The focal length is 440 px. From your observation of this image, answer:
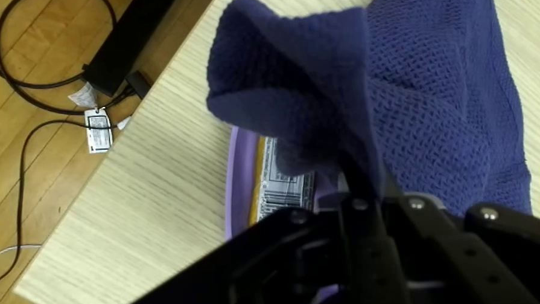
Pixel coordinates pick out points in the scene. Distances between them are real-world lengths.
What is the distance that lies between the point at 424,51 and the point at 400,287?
0.223m

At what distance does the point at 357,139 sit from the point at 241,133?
14.0 cm

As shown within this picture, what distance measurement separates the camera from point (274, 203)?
10.99 inches

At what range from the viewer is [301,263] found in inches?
4.64

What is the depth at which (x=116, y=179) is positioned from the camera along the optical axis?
11.33 inches

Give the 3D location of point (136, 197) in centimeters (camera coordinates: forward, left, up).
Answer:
(29.0, 8.6, -2.9)

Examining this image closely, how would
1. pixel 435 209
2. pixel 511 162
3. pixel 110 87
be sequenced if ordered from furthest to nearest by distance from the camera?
pixel 110 87 → pixel 511 162 → pixel 435 209

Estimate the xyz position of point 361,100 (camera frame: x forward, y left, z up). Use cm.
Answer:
(14.5, -3.0, 1.7)

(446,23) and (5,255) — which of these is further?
(5,255)

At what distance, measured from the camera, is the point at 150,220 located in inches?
11.47

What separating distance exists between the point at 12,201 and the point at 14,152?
0.340ft

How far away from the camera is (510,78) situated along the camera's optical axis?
0.338 metres

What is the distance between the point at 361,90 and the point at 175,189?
182 millimetres

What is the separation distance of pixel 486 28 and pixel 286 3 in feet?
0.514

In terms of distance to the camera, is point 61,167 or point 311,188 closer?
point 311,188

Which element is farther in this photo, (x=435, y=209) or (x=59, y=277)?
(x=59, y=277)

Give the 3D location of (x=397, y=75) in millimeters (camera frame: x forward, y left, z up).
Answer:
(269, -79, 47)

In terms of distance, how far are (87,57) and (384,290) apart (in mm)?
1016

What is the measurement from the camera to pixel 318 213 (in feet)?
0.414

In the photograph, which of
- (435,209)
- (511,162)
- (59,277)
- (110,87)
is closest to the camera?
(435,209)

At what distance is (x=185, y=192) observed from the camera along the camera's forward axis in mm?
297

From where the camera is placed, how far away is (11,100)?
3.105ft

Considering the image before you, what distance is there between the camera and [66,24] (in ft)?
3.185
